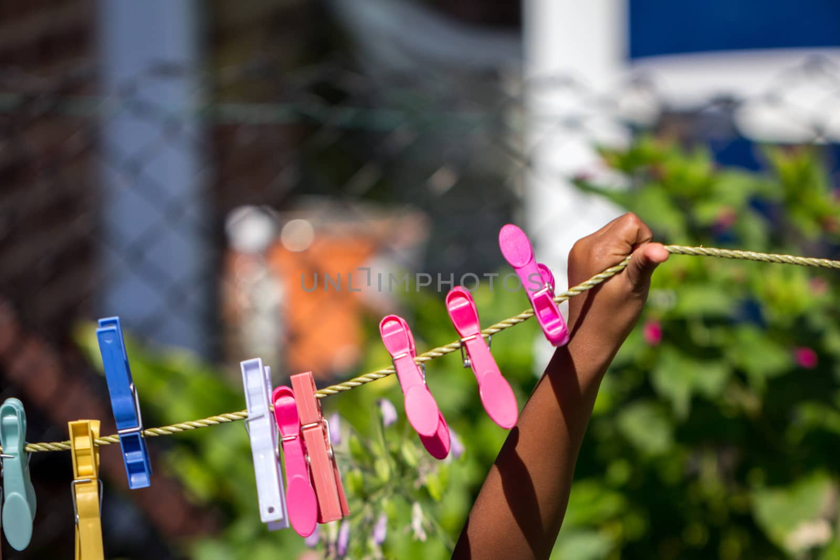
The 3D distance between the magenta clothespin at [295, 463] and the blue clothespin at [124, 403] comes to 8.3 cm.
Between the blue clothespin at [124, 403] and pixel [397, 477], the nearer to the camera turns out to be the blue clothespin at [124, 403].
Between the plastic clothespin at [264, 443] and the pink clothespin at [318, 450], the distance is 2.5 cm.
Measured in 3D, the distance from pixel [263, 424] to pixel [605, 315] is 16.7 cm.
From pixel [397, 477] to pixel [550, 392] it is 13.9 cm.
